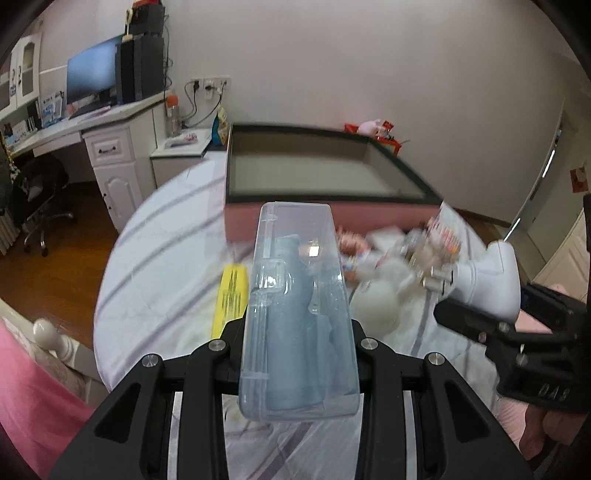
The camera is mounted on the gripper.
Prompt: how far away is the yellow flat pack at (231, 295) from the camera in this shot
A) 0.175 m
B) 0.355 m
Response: A)

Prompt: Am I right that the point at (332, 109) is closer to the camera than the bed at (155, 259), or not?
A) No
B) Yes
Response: A)

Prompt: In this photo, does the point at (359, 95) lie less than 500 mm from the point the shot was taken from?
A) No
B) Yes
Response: A)

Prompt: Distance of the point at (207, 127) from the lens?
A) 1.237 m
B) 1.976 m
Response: A)

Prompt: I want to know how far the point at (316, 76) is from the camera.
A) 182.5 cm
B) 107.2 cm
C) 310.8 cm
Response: B)

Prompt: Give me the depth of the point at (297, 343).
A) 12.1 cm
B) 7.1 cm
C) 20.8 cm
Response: B)

